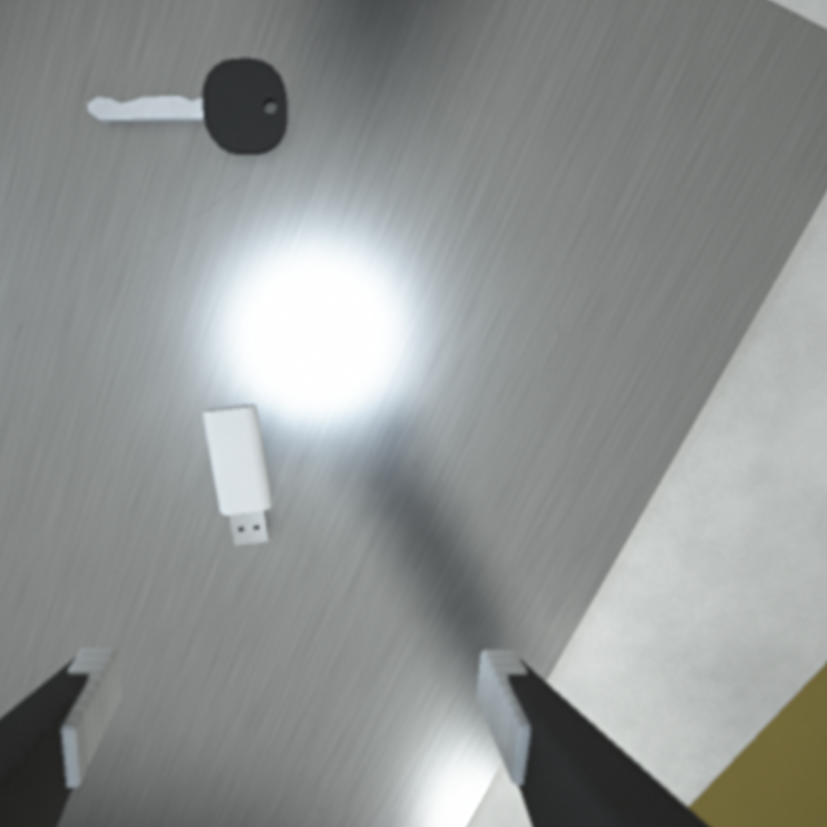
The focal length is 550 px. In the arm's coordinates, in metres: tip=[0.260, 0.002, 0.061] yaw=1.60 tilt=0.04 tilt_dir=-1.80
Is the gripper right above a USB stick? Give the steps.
USB stick: at (239, 470)
Spot straight below the gripper: (314, 520)
Error right in the image: about -0.024 m
Error up in the image: about 0.020 m
Image right, in the arm's axes = (cos(yaw), sin(yaw)) = (cos(1.60), sin(1.60)) = (-0.029, 1.000)
Image up, in the arm's axes = (-sin(yaw), cos(yaw)) = (-1.000, -0.029)
Move = error right * image right + error up * image up = -0.024 * (-0.029, 1.000) + 0.020 * (-1.000, -0.029) = (-0.019, -0.025) m
New position = tip + move = (0.260, 0.002) + (-0.019, -0.025) = (0.241, -0.023) m
Length of the move = sqrt((-0.019)^2 + (-0.025)^2) = 0.031 m
Lined up (within 0.02 m)? 0.031 >= 0.02, so no
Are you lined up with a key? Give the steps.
Key: at (218, 105)
Spot straight below the gripper: (314, 520)
Error right in the image: about -0.031 m
Error up in the image: about 0.129 m
Image right, in the arm's axes = (cos(yaw), sin(yaw)) = (cos(1.60), sin(1.60)) = (-0.029, 1.000)
Image up, in the arm's axes = (-sin(yaw), cos(yaw)) = (-1.000, -0.029)
Move = error right * image right + error up * image up = -0.031 * (-0.029, 1.000) + 0.129 * (-1.000, -0.029) = (-0.128, -0.035) m
New position = tip + move = (0.260, 0.002) + (-0.128, -0.035) = (0.132, -0.033) m
Length of the move = sqrt((-0.128)^2 + (-0.035)^2) = 0.133 m
Lined up (within 0.02 m)? 0.133 >= 0.02, so no
